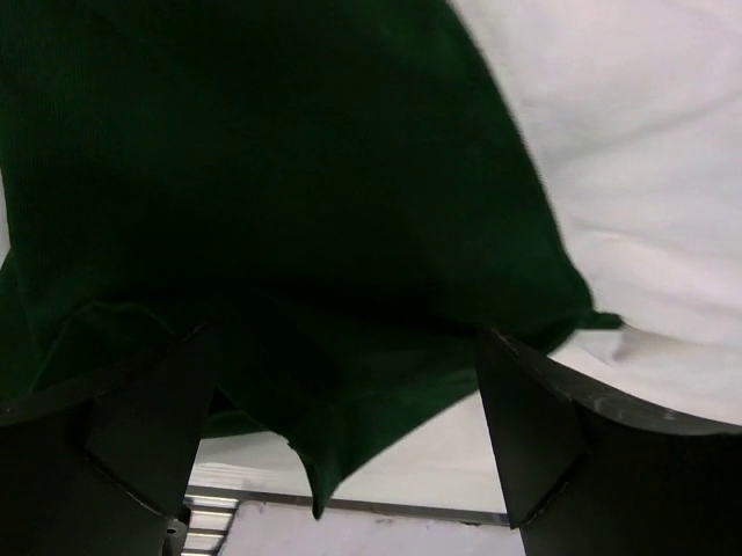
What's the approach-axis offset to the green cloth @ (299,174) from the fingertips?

Ignoring sideways offset, the green cloth @ (299,174) is ahead of the fingertips along the gripper's pointing direction by 34 millimeters.

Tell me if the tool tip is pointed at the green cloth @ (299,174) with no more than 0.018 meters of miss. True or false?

False

